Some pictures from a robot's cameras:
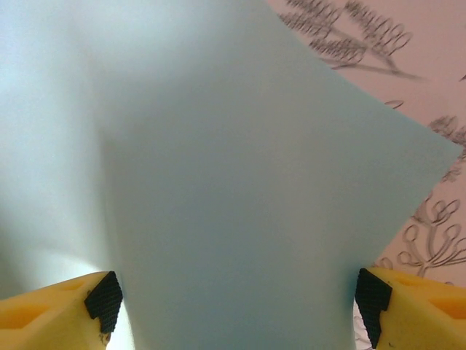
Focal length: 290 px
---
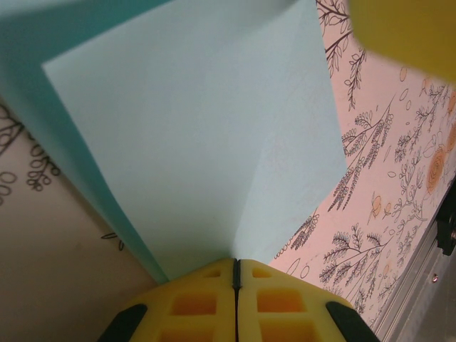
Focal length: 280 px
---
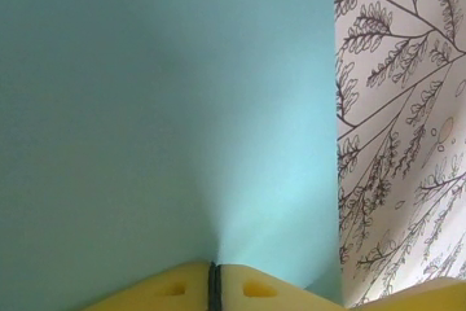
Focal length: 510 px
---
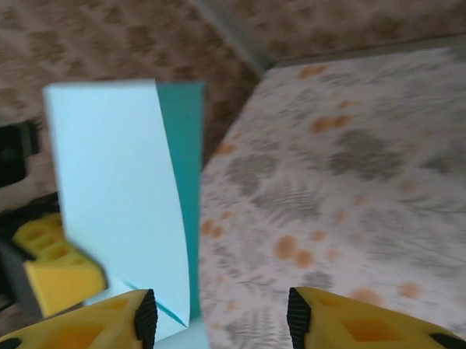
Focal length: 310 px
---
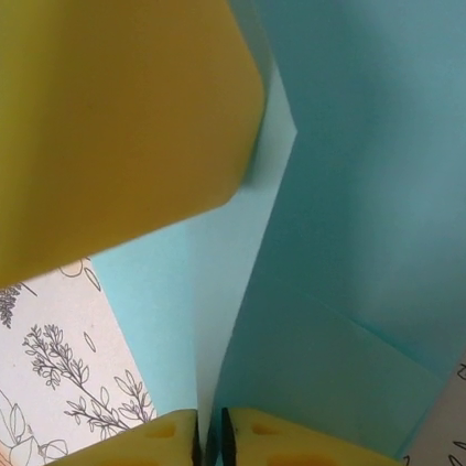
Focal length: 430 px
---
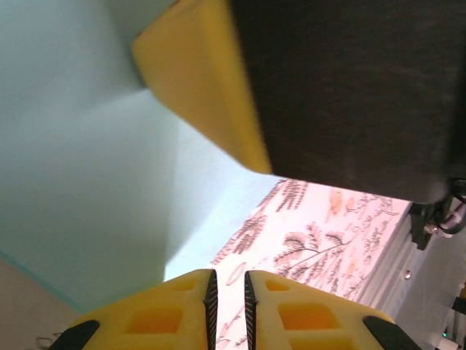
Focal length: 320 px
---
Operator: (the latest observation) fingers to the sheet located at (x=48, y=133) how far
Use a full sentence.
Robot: The distance separating the sheet located at (x=48, y=133) from the fingertips is 6.3 centimeters.
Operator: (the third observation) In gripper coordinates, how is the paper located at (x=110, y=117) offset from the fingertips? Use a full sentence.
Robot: The gripper-frame move from the fingertips to the paper located at (x=110, y=117) is 1.4 centimeters left, 4.2 centimeters up and 1.1 centimeters back.
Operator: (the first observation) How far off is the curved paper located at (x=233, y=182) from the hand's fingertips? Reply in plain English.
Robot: Straight-line range from the fingertips to the curved paper located at (x=233, y=182): 3.3 centimeters.
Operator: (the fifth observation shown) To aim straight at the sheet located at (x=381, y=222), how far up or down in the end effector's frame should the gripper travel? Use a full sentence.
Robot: The vertical component of the sheet located at (x=381, y=222)'s offset from the gripper axis, in the wrist image, is 4.6 centimeters up.
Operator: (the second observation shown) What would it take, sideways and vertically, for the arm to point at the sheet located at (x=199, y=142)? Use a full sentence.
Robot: The lateral and vertical move bringing the gripper in line with the sheet located at (x=199, y=142) is 1.0 centimeters left and 4.6 centimeters up.
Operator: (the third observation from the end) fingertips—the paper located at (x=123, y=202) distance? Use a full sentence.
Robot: The gap between the jaw tips and the paper located at (x=123, y=202) is about 6.4 centimeters.
